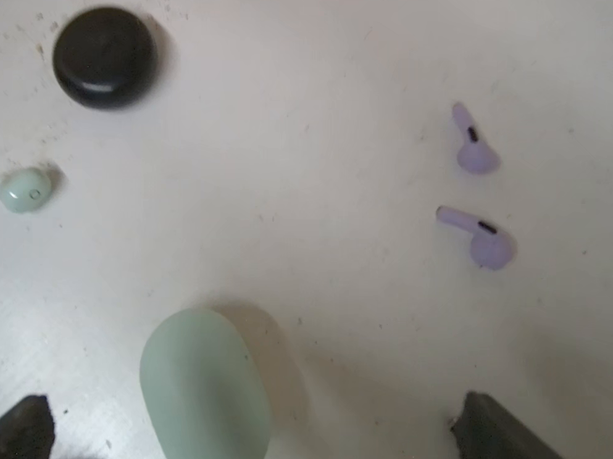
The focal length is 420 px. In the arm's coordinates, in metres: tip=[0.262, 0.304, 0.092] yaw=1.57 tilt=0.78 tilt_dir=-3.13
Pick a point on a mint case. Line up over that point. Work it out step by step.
Mint case: pixel (210, 438)
Where the gripper would land: (253, 376)
Gap right in the image ≈ -0.018 m
Gap up in the image ≈ -0.022 m
Image right, in the arm's axes = (cos(yaw), sin(yaw)) = (cos(1.57), sin(1.57)) = (0.001, 1.000)
Image up, in the arm's axes = (-sin(yaw), cos(yaw)) = (-1.000, 0.001)
Move = gap right × image right + gap up × image up = -0.018 × (0.001, 1.000) + (-0.022) × (-1.000, 0.001) = (0.022, -0.018) m
Target = tip + move = (0.262, 0.304) + (0.022, -0.018) = (0.284, 0.286) m
Distance to move = √(0.022² + (-0.018)²) = 0.028 m
Lined up to begin with (within 0.02 m)? 0.028 ≥ 0.02, so no
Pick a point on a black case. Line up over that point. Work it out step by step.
Black case: pixel (105, 56)
Where the gripper would land: (253, 376)
Gap right in the image ≈ -0.068 m
Gap up in the image ≈ 0.130 m
Image right, in the arm's axes = (cos(yaw), sin(yaw)) = (cos(1.57), sin(1.57)) = (0.001, 1.000)
Image up, in the arm's axes = (-sin(yaw), cos(yaw)) = (-1.000, 0.001)
Move = gap right × image right + gap up × image up = -0.068 × (0.001, 1.000) + 0.130 × (-1.000, 0.001) = (-0.130, -0.068) m
Target = tip + move = (0.262, 0.304) + (-0.130, -0.068) = (0.132, 0.236) m
Distance to move = √((-0.130)² + (-0.068)²) = 0.147 m
Lined up to begin with (within 0.02 m)? 0.147 ≥ 0.02, so no
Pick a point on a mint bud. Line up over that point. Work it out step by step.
Mint bud: pixel (25, 192)
Where the gripper would land: (253, 376)
Gap right in the image ≈ -0.102 m
Gap up in the image ≈ 0.072 m
Image right, in the arm's axes = (cos(yaw), sin(yaw)) = (cos(1.57), sin(1.57)) = (0.001, 1.000)
Image up, in the arm's axes = (-sin(yaw), cos(yaw)) = (-1.000, 0.001)
Move = gap right × image right + gap up × image up = -0.102 × (0.001, 1.000) + 0.072 × (-1.000, 0.001) = (-0.072, -0.102) m
Target = tip + move = (0.262, 0.304) + (-0.072, -0.102) = (0.190, 0.202) m
Distance to move = √((-0.072)² + (-0.102)²) = 0.125 m
Lined up to begin with (within 0.02 m)? 0.125 ≥ 0.02, so no
